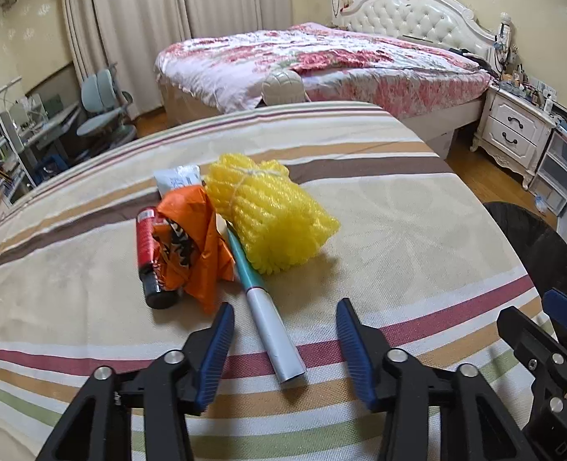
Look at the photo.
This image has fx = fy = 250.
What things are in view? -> A striped surface with a yellow bubbly-textured bundle, a crumpled orange wrapper, a red-and-black cylinder and a teal-and-white stick-like item, with black gripper fingers in front and a bed, an office chair and a white nightstand behind.
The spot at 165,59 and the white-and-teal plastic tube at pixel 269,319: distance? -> 1807 millimetres.
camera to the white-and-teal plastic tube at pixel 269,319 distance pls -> 106 millimetres.
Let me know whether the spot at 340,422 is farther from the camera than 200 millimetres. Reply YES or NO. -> NO.
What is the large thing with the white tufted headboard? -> A bed
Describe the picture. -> Black gripper fingers reach toward a small pile of colorful items on a striped cloth surface in a bedroom.
